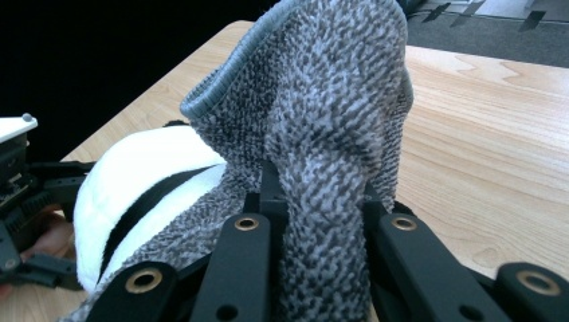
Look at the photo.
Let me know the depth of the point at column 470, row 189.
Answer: approximately 8.4 in
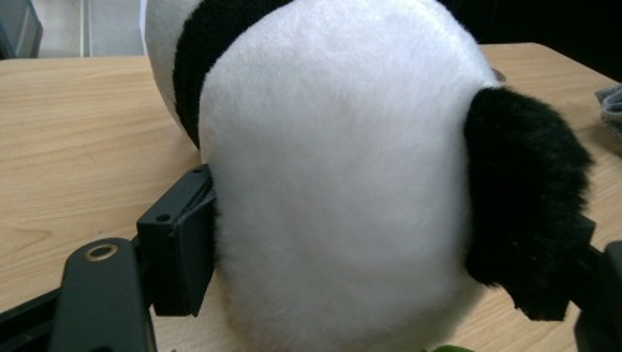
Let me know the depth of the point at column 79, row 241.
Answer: approximately 6.4 in
